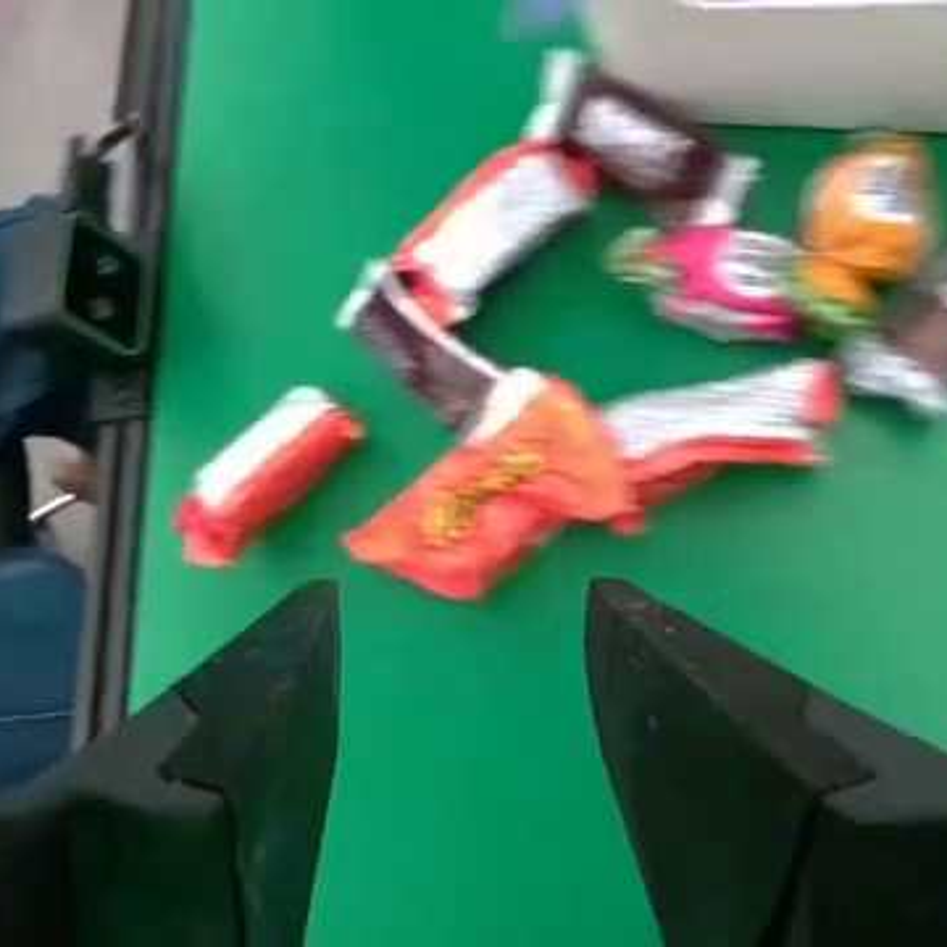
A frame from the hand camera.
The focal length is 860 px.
Is the orange wrapper seen at (530, 474) sitting left or right of the fingertips?
a. right
b. left
a.
How far is the orange wrapper seen at (530, 474) from me, looking through this camera?
a. 246 mm
b. 140 mm
a.
